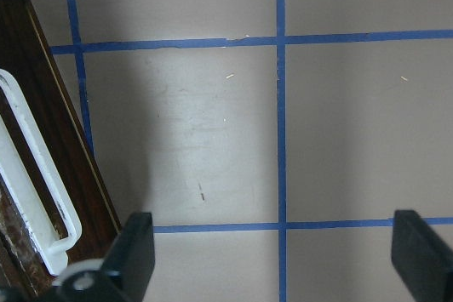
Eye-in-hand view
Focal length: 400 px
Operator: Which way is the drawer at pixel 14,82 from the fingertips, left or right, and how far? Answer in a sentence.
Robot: To be in line with the drawer at pixel 14,82, the fingertips should slide 19.7cm left.
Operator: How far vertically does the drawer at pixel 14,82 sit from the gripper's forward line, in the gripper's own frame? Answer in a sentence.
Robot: In the gripper's frame, the drawer at pixel 14,82 sits relative to its pointing line, up or down, at 3.7cm up.
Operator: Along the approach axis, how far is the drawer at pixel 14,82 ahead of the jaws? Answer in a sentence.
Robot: Along where the gripper points, the separation between its tips and the drawer at pixel 14,82 is 16.4cm.
